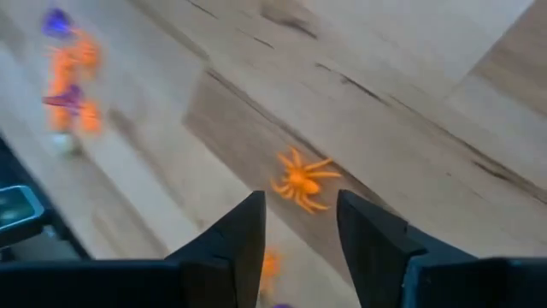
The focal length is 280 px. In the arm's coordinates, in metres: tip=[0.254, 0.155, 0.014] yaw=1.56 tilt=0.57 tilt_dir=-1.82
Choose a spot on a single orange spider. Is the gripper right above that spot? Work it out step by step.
Single orange spider: at (301, 181)
Spot straight below the gripper: (327, 185)
Error right in the image: about -0.012 m
Error up in the image: about 0.000 m
Image right, in the arm's axes = (cos(yaw), sin(yaw)) = (cos(1.56), sin(1.56)) = (0.011, 1.000)
Image up, in the arm's axes = (-sin(yaw), cos(yaw)) = (-1.000, 0.011)
Move = error right * image right + error up * image up = -0.012 * (0.011, 1.000) + 0.000 * (-1.000, 0.011) = (0.000, -0.012) m
Target = tip + move = (0.254, 0.155) + (0.000, -0.012) = (0.254, 0.143) m
Distance to move = sqrt(0.000^2 + (-0.012)^2) = 0.012 m
Lined up (within 0.02 m)? 0.012 < 0.02, so yes
